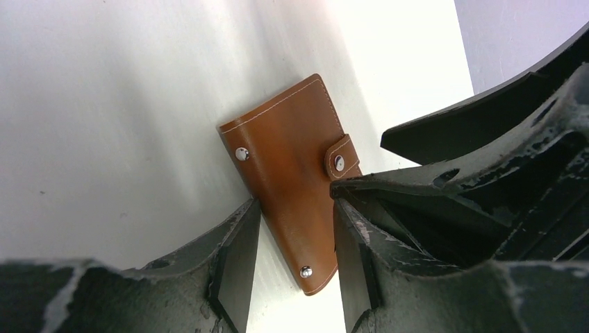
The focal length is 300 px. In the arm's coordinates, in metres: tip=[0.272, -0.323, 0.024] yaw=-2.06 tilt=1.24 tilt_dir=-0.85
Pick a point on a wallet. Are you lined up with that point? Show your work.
Wallet: at (289, 145)
Where the gripper would land if lowered straight down: (295, 204)
Error right in the image ≈ 0.001 m
Error up in the image ≈ 0.031 m
Image right, in the arm's axes = (cos(yaw), sin(yaw)) = (cos(-2.06), sin(-2.06)) = (-0.470, -0.883)
Image up, in the arm's axes = (-sin(yaw), cos(yaw)) = (0.883, -0.470)
Move = error right · image right + error up · image up = 0.001 · (-0.470, -0.883) + 0.031 · (0.883, -0.470) = (0.027, -0.015) m
Goal = tip + move = (0.272, -0.323) + (0.027, -0.015) = (0.299, -0.338) m
Distance to move = √(0.027² + (-0.015)²) = 0.031 m
Lined up (within 0.02 m)? 0.031 ≥ 0.02, so no
